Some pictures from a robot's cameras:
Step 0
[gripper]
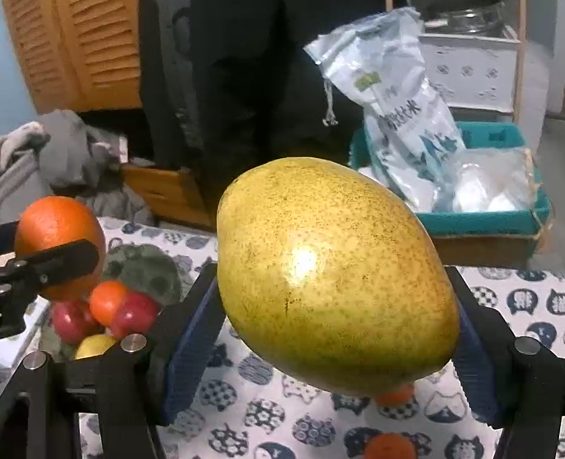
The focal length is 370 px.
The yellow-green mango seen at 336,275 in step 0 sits 77 mm from the camera.
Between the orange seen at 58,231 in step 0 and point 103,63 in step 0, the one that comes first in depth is the orange seen at 58,231 in step 0.
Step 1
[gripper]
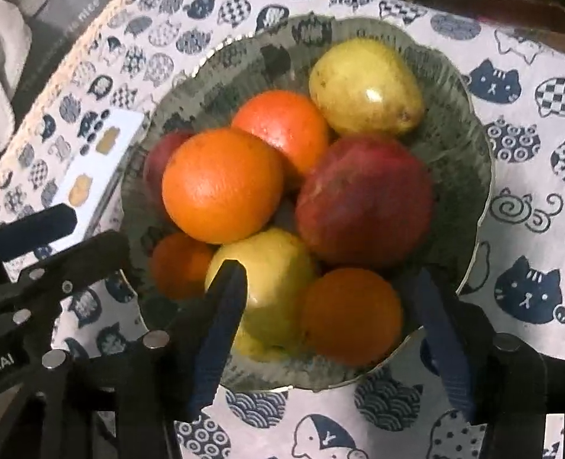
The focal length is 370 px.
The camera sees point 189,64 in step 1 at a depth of 329 mm.
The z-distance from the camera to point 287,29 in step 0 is 578 mm.
